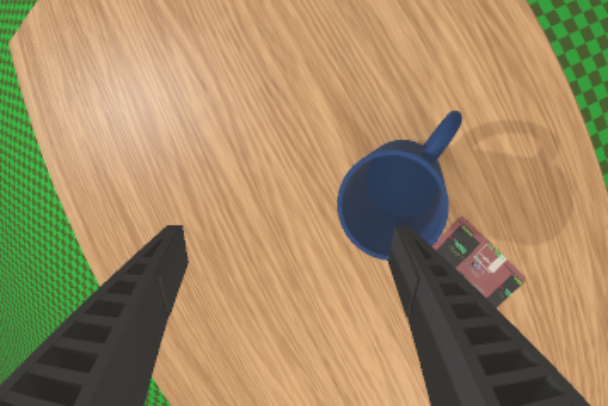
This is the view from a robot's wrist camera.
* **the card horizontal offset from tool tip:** 16.3 centimetres right.
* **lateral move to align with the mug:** 9.0 centimetres right.
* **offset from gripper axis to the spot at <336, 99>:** 4.0 centimetres right and 0.9 centimetres up.
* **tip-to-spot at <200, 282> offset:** 9.7 centimetres left, 18.9 centimetres down and 20.2 centimetres forward.
